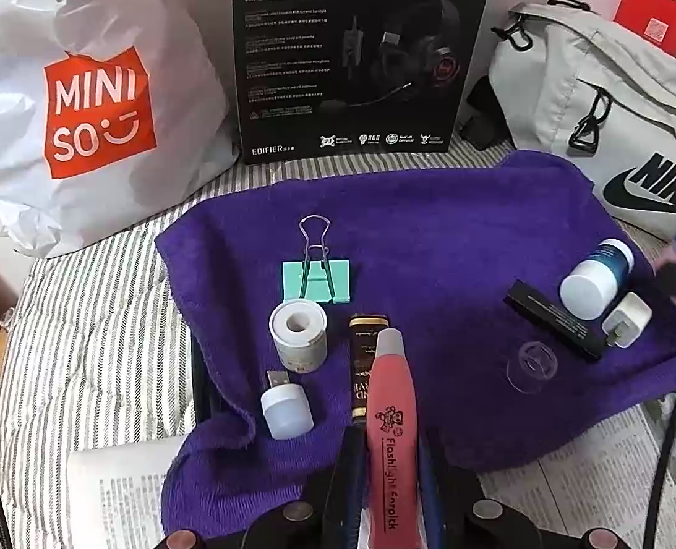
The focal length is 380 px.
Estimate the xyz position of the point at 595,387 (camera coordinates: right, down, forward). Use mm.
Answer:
(163, 67, 193)

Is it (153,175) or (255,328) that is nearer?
(255,328)

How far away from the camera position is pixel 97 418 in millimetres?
191

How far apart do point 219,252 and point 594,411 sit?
26.1cm

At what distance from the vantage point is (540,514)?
0.15m

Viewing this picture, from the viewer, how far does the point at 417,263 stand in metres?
0.26

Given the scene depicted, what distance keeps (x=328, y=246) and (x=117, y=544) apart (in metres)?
0.23

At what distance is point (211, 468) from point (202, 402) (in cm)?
3.4

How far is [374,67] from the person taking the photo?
30.0 cm

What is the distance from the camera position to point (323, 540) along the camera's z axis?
2.55 inches

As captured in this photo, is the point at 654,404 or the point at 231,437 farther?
the point at 654,404

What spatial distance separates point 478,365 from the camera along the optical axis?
0.21 metres

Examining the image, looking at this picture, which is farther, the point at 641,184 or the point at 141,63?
the point at 641,184

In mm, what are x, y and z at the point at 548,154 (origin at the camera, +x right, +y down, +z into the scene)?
(192, -122, 309)

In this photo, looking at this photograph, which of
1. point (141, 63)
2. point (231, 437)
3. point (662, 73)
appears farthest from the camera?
point (662, 73)

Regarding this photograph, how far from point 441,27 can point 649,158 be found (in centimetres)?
22.8

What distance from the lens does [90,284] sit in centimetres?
26.2

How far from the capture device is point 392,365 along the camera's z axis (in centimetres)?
12.5

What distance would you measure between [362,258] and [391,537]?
0.640 feet

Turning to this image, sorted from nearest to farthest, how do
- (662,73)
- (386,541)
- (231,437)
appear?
(386,541) → (231,437) → (662,73)

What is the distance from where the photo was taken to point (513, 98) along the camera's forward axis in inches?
13.56

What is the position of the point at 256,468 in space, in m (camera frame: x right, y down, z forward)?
(-0.042, 0.091, 0.163)

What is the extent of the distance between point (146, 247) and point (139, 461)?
0.17 metres
